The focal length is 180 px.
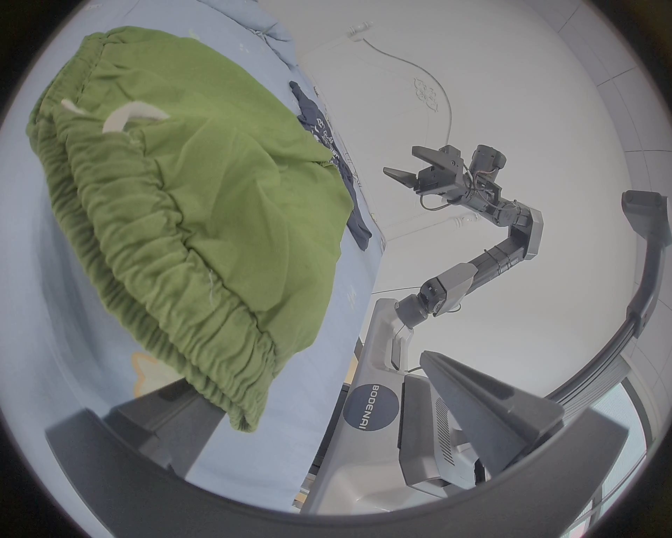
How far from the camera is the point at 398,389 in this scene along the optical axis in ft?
0.731

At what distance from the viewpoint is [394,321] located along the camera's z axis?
452 millimetres

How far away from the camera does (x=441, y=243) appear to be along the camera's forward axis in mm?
793

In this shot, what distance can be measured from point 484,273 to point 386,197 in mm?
654

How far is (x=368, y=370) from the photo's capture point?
0.271 m

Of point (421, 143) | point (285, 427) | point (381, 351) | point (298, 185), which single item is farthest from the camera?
point (421, 143)

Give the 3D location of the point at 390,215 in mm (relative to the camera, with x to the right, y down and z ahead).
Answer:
(286, -279, 913)

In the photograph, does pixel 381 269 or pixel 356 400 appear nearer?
pixel 356 400

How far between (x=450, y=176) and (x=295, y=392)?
344 mm

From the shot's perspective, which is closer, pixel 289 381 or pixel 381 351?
pixel 289 381

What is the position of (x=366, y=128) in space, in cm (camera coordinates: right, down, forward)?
(16.1, -73.7, 80.0)

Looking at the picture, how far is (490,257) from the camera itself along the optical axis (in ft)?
1.231

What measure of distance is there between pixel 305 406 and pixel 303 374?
3.2 centimetres

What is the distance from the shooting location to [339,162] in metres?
0.610

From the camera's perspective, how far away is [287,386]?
140 millimetres

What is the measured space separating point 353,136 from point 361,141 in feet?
0.163

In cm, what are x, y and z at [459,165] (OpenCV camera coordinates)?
(18.4, -15.4, 21.6)

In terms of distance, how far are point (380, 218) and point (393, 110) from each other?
1.929 feet

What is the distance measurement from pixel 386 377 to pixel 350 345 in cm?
7.6

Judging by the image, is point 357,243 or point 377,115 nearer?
point 357,243

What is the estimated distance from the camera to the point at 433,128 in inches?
27.49

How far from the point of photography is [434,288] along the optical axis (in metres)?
0.426

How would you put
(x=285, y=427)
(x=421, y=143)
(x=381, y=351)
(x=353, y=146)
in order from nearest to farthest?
(x=285, y=427) → (x=381, y=351) → (x=421, y=143) → (x=353, y=146)
